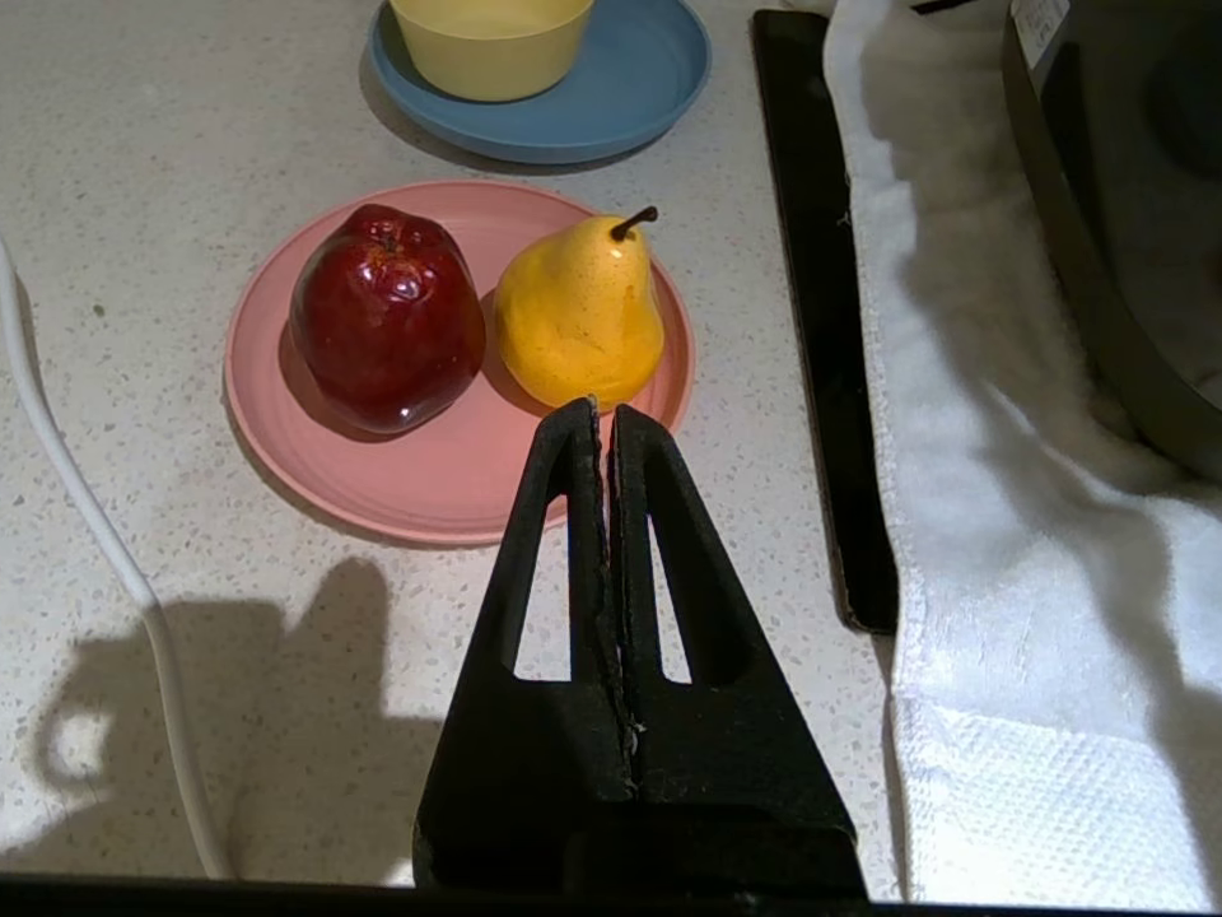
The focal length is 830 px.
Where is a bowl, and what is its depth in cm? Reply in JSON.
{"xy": [490, 46], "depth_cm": 43.7}
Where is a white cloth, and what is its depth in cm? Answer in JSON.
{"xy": [1106, 685], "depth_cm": 30.2}
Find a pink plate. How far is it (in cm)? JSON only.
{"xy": [423, 485], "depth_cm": 33.1}
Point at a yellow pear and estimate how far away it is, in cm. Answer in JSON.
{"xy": [575, 301], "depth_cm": 30.6}
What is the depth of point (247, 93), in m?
0.470
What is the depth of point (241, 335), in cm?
34.5
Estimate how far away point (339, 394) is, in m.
0.305
